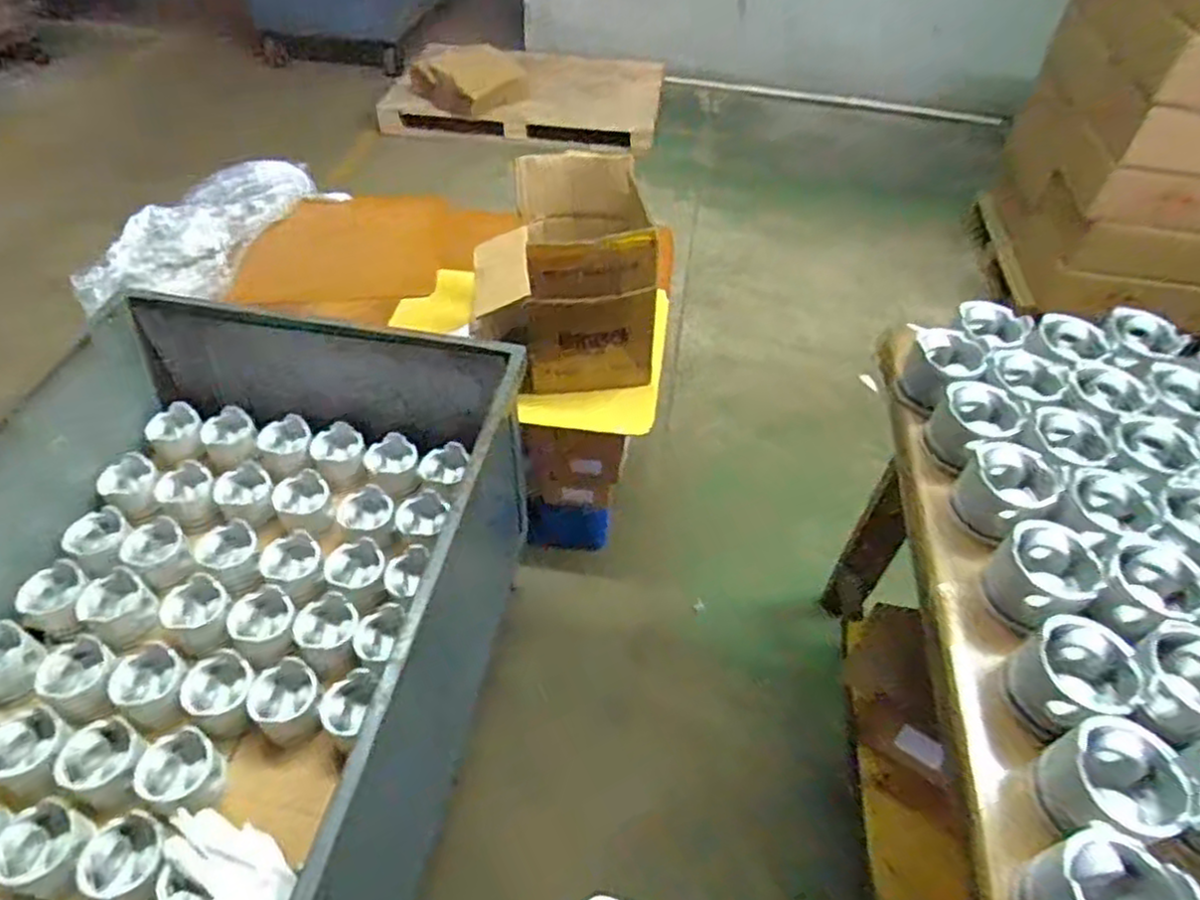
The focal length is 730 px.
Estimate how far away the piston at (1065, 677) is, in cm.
67.5
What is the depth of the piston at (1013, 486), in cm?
82.5
